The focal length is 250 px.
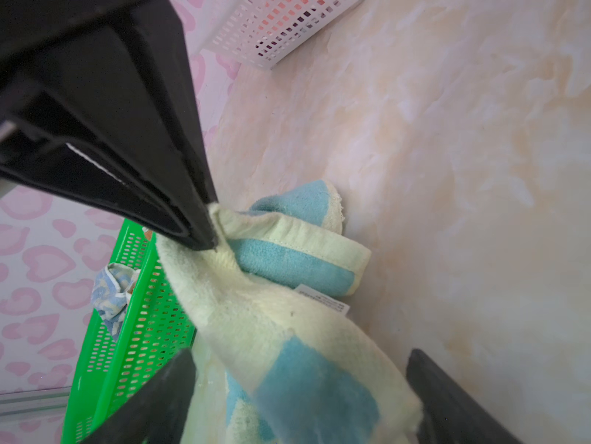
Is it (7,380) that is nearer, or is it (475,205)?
(475,205)

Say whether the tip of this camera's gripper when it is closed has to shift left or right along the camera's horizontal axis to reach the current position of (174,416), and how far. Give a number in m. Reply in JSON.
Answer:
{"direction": "left", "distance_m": 0.040}

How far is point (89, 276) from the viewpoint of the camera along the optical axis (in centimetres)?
52.2

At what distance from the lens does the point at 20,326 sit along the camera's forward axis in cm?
48.8

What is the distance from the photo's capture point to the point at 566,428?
101 mm

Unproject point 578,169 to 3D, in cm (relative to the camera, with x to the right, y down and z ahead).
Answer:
(13.5, -2.3, 11.6)

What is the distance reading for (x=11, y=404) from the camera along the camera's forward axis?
50.4 cm

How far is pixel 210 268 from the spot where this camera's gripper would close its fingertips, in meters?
0.06

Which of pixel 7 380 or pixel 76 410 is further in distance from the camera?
pixel 7 380

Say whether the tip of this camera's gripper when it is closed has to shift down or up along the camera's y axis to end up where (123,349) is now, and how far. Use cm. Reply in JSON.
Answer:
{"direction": "down", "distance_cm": 7.6}

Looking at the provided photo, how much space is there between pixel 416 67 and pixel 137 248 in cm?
51.3

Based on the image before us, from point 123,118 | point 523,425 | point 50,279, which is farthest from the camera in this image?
point 50,279

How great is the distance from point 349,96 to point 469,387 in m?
0.23

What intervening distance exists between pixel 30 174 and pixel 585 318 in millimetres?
215

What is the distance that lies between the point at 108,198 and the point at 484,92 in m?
0.21

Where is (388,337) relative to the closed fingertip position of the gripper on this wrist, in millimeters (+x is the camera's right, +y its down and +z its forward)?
(60, 19, 66)

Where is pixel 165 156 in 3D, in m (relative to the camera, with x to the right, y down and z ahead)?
(-0.039, -0.018, 0.075)

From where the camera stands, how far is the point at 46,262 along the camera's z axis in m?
0.48

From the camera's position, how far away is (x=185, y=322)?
33.4 centimetres

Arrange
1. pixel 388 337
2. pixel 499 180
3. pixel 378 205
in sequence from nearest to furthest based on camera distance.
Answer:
pixel 499 180 < pixel 388 337 < pixel 378 205

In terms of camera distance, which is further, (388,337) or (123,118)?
(388,337)

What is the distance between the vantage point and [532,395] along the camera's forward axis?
110mm

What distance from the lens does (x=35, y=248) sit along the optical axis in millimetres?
460

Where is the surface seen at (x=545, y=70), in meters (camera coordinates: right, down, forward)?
(0.137, -0.078, 0.135)

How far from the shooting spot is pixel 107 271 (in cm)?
43.7

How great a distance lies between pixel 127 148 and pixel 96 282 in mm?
493

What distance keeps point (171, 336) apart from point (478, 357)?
1.075ft
